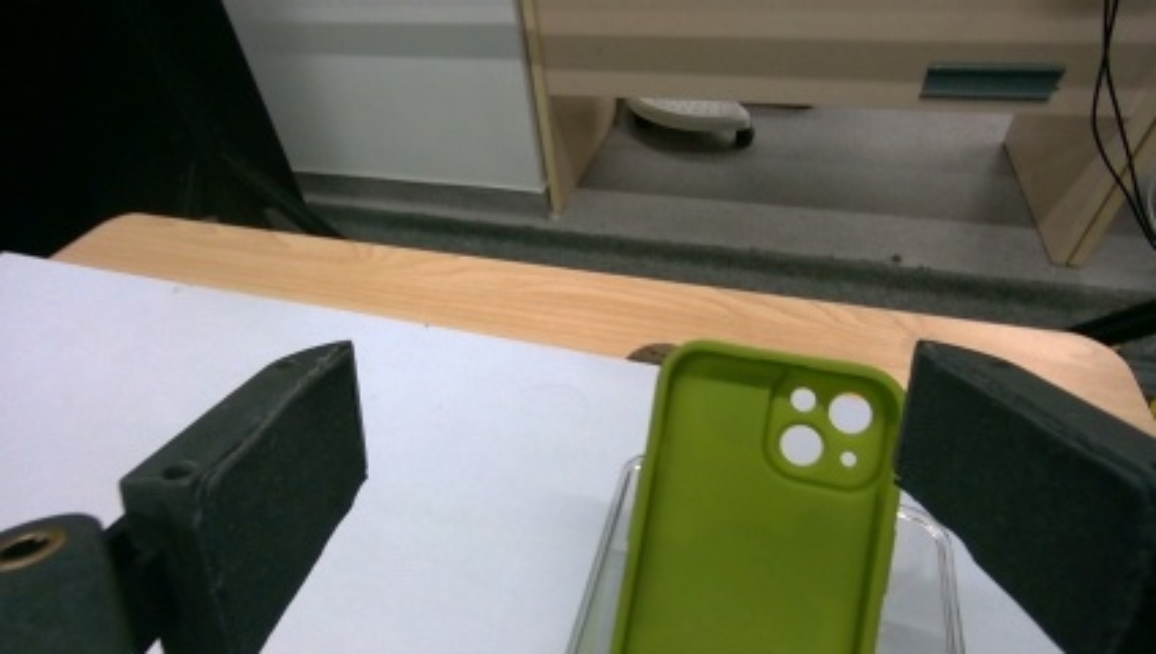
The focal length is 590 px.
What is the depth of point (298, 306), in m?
0.401
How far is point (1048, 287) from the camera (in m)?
1.231
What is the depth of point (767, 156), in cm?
171.3
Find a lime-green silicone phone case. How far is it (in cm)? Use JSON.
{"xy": [767, 494], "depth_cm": 18.8}
